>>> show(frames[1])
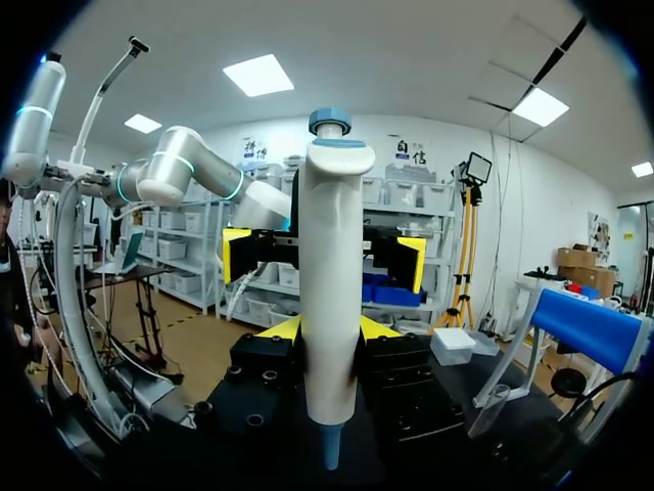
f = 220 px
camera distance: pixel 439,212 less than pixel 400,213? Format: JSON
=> {"result": true}
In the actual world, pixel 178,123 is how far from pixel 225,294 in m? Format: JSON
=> {"result_m": 2.75}
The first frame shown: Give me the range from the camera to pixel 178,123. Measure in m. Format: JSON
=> {"result_m": 2.41}
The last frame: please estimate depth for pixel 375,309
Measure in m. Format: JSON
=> {"result_m": 2.12}
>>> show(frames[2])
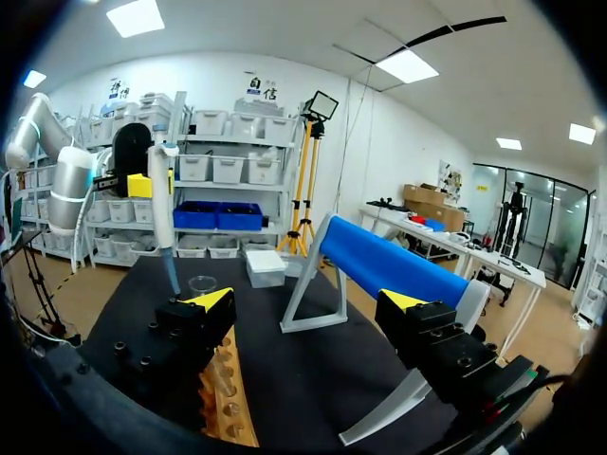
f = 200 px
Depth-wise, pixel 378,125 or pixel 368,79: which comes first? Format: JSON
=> {"result": "pixel 368,79"}
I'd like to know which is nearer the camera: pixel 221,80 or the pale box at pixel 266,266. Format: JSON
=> {"result": "pale box at pixel 266,266"}
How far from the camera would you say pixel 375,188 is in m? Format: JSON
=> {"result_m": 2.92}
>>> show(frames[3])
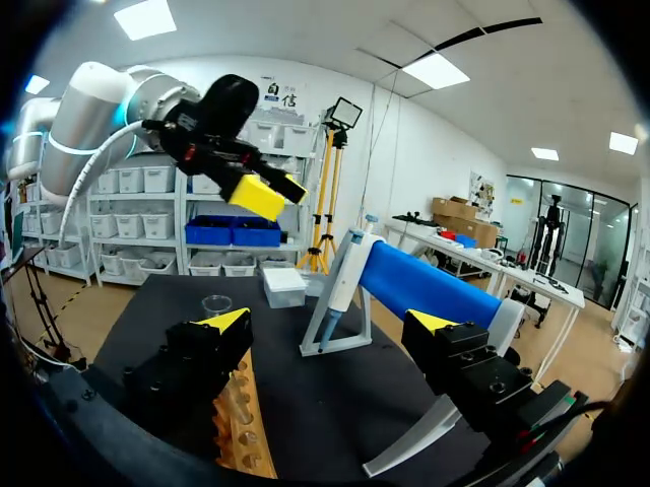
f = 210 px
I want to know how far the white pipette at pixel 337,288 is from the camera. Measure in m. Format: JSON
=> {"result_m": 0.30}
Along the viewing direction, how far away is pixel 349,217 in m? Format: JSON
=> {"result_m": 2.66}
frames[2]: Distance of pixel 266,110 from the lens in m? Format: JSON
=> {"result_m": 2.06}
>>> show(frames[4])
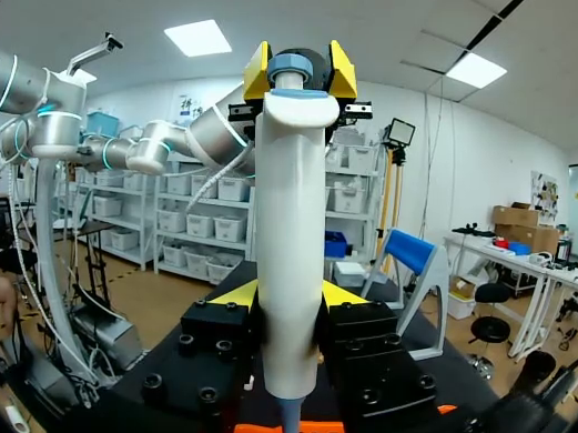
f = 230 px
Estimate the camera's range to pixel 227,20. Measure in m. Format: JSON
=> {"result_m": 1.53}
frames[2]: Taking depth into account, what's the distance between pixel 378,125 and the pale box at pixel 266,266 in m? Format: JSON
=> {"result_m": 2.92}
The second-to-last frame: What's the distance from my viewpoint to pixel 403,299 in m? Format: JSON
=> {"result_m": 0.23}
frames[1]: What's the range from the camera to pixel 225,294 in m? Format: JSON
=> {"result_m": 2.29}
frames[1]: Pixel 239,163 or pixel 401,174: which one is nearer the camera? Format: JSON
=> {"result": "pixel 401,174"}
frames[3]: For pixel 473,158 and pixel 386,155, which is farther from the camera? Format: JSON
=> {"result": "pixel 473,158"}
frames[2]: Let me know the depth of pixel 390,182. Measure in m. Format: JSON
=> {"result_m": 3.01}
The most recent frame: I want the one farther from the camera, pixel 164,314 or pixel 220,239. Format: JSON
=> {"result": "pixel 220,239"}
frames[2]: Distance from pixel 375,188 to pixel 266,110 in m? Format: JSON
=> {"result_m": 1.92}
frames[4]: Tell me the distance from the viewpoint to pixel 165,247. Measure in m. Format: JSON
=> {"result_m": 2.46}
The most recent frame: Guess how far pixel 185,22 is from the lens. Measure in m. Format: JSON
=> {"result_m": 1.49}
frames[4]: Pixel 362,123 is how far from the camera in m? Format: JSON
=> {"result_m": 2.58}
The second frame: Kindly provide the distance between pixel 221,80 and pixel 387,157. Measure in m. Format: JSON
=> {"result_m": 2.62}
